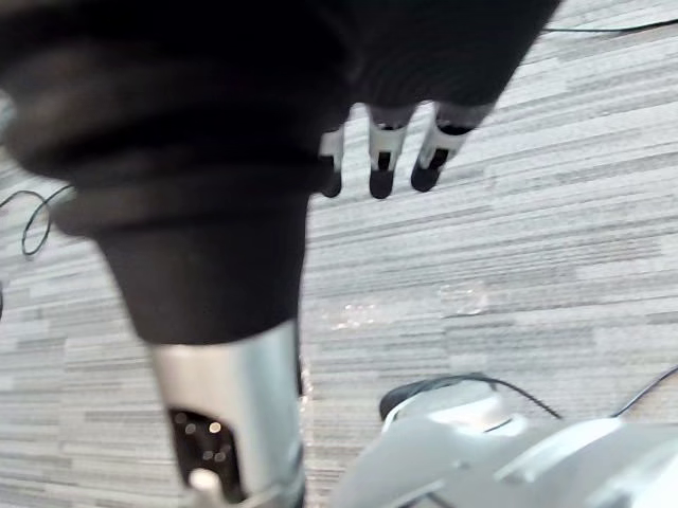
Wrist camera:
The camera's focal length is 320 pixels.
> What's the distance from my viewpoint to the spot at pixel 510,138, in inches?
23.8in, roughly.
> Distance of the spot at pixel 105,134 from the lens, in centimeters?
4.3cm from the camera.
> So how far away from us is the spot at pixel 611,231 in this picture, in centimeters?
51.6cm or so.
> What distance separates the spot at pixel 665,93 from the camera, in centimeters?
Maybe 53.4cm.
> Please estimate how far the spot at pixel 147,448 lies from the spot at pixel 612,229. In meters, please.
Close to 1.029m.
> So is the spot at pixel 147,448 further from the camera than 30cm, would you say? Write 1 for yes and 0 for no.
1
